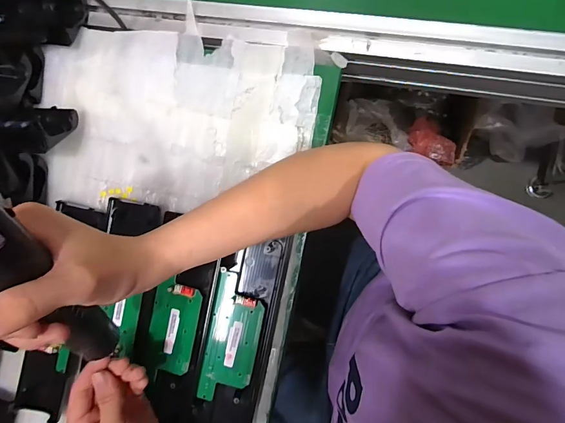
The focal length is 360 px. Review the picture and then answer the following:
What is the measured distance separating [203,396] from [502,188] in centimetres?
112.4

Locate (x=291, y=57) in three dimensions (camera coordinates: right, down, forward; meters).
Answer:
(0.010, -0.164, 0.383)

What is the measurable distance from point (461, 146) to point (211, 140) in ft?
2.38

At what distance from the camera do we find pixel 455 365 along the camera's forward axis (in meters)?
0.19

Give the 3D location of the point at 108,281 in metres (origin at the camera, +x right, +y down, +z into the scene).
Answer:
(-0.103, 0.041, 0.213)

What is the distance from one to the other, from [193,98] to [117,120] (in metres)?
0.09

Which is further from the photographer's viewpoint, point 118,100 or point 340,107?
point 340,107

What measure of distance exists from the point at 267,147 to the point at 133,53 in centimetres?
19.9

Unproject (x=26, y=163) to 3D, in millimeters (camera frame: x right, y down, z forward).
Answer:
(-281, -53, 396)

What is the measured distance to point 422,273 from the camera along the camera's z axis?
0.23 meters

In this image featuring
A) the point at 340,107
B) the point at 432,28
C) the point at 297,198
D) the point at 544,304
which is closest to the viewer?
the point at 544,304

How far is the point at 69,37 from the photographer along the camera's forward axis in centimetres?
41.8

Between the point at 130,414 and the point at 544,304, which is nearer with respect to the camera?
the point at 544,304

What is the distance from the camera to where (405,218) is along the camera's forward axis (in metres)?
0.26

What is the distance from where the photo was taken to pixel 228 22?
16.57 inches

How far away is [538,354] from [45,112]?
1.668 ft

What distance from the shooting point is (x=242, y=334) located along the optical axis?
0.38m

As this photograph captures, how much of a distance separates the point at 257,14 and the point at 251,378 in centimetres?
40.8

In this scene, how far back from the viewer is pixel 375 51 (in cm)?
37.8

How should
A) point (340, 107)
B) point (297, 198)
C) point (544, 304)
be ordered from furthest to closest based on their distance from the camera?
1. point (340, 107)
2. point (297, 198)
3. point (544, 304)

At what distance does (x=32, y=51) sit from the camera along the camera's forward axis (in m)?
0.42

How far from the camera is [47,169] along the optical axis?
0.43 meters
